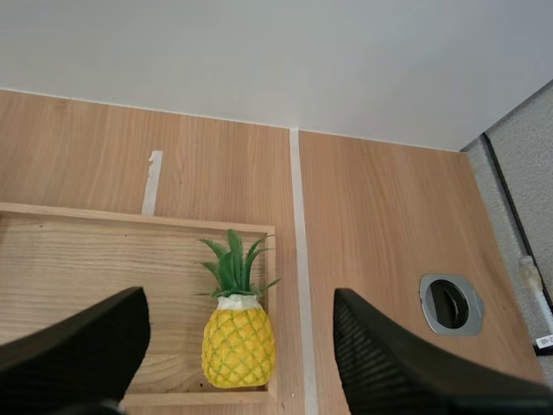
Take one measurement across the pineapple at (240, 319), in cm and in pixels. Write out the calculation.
Actual size ≈ 11.7 cm
Opposite edges: (239, 237), (241, 386)
Size in the image = √((241 − 239)² + (386 − 237)²) = 149 px
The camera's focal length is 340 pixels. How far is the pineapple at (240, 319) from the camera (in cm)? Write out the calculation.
Distance = focal length × actual size / size in the image = 340 × 11.7 / 149 = 26.7 cm
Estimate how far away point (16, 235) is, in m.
0.301
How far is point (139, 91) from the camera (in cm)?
37.7
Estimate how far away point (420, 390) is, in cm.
5.8
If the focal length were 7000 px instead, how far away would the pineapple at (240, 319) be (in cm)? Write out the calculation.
Distance = focal length × actual size / size in the image = 7000 × 11.7 / 149 = 549.7 cm
